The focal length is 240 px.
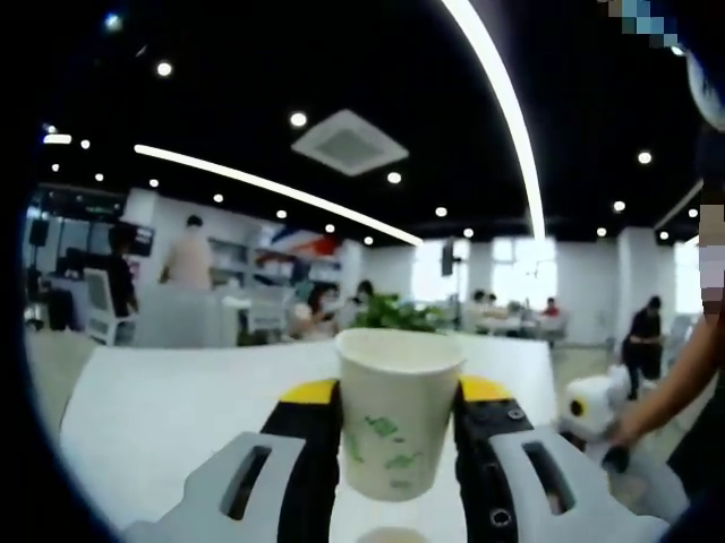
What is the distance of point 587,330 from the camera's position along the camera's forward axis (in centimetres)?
374.4

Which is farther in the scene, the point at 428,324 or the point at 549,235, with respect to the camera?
the point at 549,235

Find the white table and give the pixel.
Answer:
[170,407]

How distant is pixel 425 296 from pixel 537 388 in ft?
17.237

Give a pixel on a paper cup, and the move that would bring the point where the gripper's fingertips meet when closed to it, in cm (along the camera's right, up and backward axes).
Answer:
(397, 410), offset (0.6, 0.3, 4.6)

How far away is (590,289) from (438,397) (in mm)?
5778

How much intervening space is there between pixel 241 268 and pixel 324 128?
3737mm

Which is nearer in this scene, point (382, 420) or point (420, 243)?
point (382, 420)

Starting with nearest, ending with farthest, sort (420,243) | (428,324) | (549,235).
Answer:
(428,324) → (549,235) → (420,243)

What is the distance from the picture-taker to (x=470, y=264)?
18.417 feet

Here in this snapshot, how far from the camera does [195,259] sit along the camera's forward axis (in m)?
1.700

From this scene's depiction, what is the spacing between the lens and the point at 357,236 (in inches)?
257.41

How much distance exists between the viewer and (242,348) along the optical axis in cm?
92.5

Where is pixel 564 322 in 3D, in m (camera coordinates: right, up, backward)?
(2.889, -0.732, -3.091)

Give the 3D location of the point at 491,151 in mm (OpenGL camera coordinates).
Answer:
(1320, 1606, -2544)

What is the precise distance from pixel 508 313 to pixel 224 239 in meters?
5.632

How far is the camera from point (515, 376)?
2.774 ft

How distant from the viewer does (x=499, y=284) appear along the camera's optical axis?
202.31 inches

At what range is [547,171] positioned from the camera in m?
2.641
